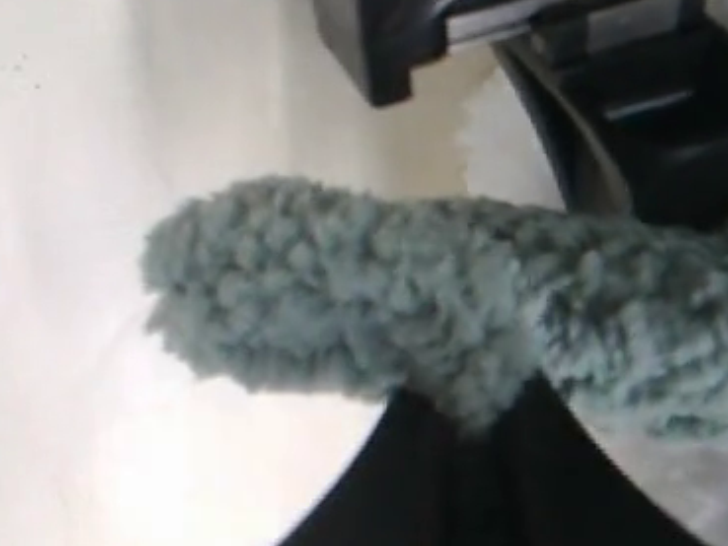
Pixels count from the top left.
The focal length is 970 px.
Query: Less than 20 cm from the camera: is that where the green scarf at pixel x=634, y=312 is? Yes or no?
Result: Yes.
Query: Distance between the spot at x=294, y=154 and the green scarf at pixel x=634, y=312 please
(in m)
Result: ~0.103 m
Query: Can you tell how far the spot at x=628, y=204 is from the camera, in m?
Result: Estimated at 0.121 m.
